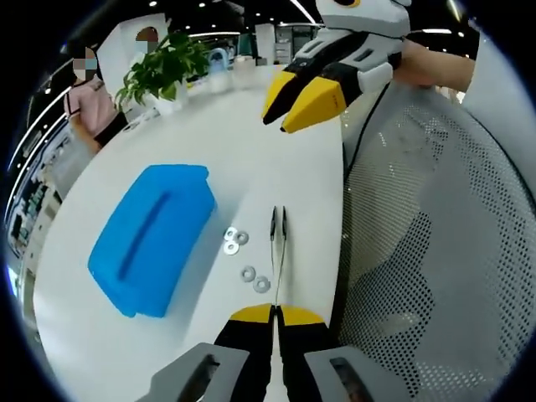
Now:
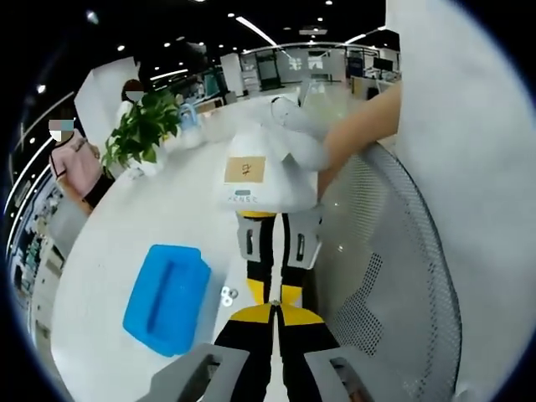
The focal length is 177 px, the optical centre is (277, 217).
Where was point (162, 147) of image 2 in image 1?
[183, 89]
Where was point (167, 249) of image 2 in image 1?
[165, 169]
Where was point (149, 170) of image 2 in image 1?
[166, 109]
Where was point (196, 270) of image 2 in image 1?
[196, 195]
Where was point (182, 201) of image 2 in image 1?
[197, 134]
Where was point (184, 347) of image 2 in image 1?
[156, 305]
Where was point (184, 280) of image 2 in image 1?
[178, 214]
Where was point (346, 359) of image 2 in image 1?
on the gripper
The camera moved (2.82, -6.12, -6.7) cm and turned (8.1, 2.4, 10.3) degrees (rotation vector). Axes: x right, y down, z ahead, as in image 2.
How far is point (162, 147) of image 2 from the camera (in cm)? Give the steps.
In image 1: (183, 89)
Lens distortion: too large to triangulate
Depth ≈ 56.7 cm
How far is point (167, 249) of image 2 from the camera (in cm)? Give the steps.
In image 1: (165, 169)
Lens distortion: too large to triangulate
Depth ≈ 26.5 cm
